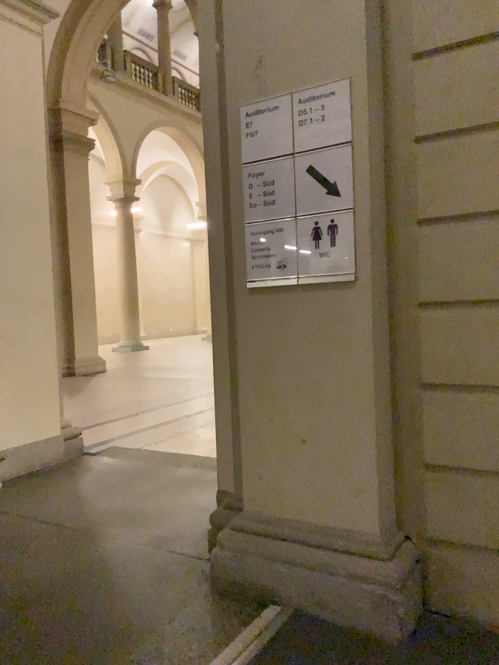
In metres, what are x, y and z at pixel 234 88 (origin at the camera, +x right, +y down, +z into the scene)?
(-0.06, -0.93, 2.18)

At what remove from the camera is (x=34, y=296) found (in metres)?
3.78

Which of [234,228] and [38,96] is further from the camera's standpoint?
[38,96]

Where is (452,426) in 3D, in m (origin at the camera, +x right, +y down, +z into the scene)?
(0.70, 0.34, 1.88)

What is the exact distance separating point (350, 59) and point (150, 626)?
79.7 inches

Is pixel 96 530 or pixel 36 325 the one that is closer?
pixel 96 530

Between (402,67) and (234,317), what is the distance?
3.69 feet

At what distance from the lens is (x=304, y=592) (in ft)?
6.27

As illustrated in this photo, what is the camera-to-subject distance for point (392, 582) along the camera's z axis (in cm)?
179

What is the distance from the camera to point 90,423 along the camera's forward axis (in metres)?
4.79

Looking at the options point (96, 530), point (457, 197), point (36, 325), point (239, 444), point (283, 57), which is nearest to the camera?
point (457, 197)

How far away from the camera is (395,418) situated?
2.00 m

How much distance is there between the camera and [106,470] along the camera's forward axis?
3699 millimetres

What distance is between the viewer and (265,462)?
6.86ft

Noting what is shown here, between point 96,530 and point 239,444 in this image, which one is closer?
point 239,444

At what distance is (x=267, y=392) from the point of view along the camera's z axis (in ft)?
6.80

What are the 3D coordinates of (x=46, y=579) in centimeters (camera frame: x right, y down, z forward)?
(-81, 103, 223)

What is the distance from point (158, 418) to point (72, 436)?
1.13 m

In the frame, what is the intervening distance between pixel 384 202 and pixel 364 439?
0.83 m

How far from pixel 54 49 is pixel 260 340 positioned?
324 centimetres

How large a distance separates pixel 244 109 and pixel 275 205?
0.39 metres

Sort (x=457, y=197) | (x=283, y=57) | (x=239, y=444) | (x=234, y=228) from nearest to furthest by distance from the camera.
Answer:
(x=457, y=197) < (x=283, y=57) < (x=239, y=444) < (x=234, y=228)

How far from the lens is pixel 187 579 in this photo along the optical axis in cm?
218
